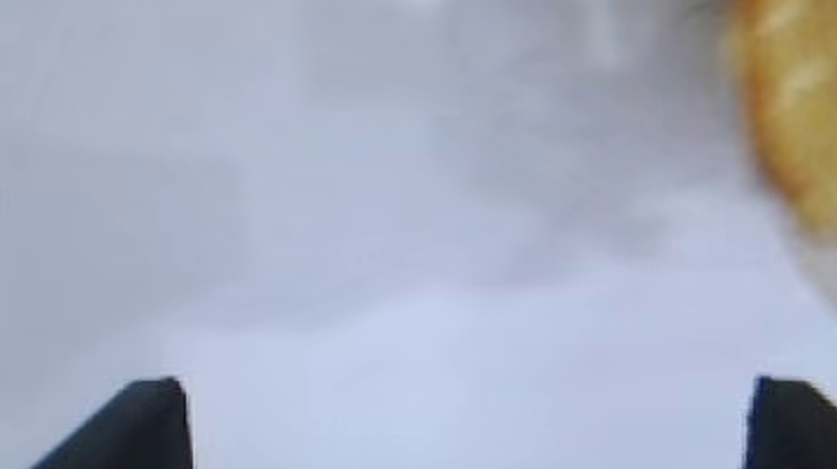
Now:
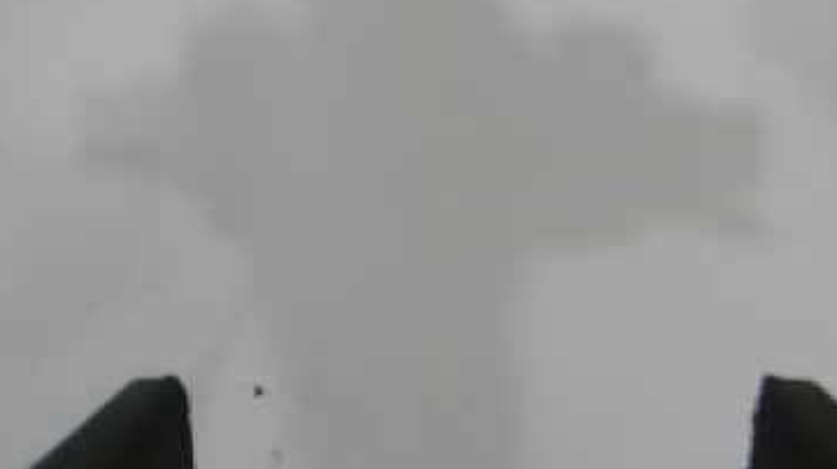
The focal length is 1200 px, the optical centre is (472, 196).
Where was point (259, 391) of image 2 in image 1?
out of view
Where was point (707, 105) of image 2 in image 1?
out of view
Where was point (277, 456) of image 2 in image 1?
out of view
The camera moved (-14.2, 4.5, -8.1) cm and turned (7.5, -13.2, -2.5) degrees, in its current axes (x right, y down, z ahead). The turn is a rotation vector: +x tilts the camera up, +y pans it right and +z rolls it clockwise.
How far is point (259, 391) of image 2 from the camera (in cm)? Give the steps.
In image 1: out of view, so can't triangulate
Depth by eye ≈ 36.5 cm
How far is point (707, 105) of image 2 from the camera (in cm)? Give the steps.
In image 1: out of view, so can't triangulate
Depth by eye ≈ 33.4 cm
